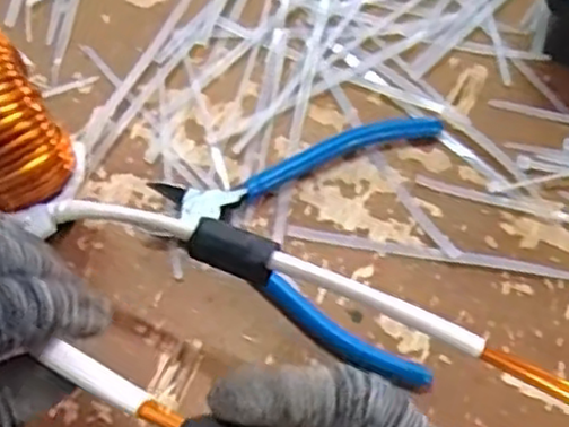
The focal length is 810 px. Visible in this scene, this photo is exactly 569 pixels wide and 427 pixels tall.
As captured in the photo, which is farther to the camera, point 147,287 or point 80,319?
point 147,287

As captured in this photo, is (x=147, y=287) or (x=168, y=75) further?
(x=168, y=75)

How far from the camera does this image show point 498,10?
1.466 ft

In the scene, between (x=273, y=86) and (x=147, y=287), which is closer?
(x=147, y=287)

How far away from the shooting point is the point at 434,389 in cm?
36.2

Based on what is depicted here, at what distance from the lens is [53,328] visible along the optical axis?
0.844 feet

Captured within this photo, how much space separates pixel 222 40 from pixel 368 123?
0.09 metres

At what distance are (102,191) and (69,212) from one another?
0.246ft

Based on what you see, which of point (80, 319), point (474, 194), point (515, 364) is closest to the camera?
point (80, 319)

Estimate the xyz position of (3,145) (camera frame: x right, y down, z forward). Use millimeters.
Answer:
(-111, -27, 319)

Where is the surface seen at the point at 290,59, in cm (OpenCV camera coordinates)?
(0.3, -8.1, 42.9)

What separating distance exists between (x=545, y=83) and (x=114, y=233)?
0.24 meters

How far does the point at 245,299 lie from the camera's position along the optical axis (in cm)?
37.7

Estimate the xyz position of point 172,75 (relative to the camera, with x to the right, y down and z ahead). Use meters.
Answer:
(-0.059, -0.073, 0.425)

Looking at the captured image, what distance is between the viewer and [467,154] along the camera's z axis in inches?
16.19

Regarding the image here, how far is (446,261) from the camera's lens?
0.39 m

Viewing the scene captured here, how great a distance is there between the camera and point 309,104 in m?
0.42

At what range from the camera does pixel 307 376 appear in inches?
8.75

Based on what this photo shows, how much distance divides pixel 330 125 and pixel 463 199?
0.08 meters

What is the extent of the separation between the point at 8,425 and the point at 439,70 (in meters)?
0.28

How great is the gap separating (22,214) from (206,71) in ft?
0.47

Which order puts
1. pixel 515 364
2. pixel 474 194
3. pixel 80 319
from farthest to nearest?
pixel 474 194, pixel 515 364, pixel 80 319

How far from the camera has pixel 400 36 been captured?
0.44 metres
